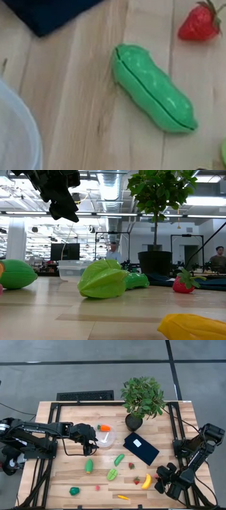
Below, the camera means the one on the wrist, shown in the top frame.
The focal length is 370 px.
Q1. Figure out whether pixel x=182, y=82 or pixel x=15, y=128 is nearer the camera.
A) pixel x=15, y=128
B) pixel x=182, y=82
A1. A)

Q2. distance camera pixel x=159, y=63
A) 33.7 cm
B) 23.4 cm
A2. A)

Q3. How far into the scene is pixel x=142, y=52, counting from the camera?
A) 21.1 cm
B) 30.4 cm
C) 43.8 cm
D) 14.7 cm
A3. B)

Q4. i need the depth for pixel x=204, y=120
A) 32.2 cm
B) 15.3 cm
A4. A)

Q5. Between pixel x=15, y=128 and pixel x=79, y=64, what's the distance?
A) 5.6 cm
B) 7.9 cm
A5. B)

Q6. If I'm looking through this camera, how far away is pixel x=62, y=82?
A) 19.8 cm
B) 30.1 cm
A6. B)

